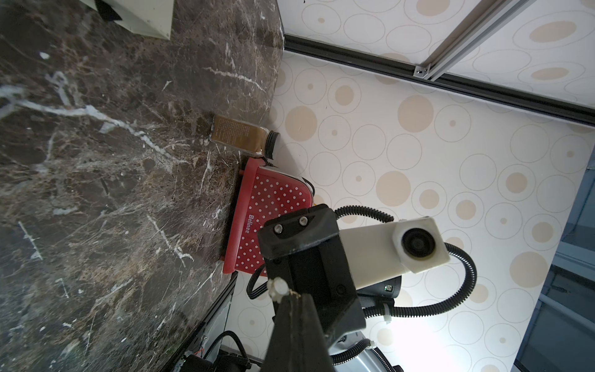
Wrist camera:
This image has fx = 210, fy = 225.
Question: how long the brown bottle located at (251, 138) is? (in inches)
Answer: 4.0 in.

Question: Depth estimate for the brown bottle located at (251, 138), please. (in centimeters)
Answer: Somewhere near 32.1 cm.

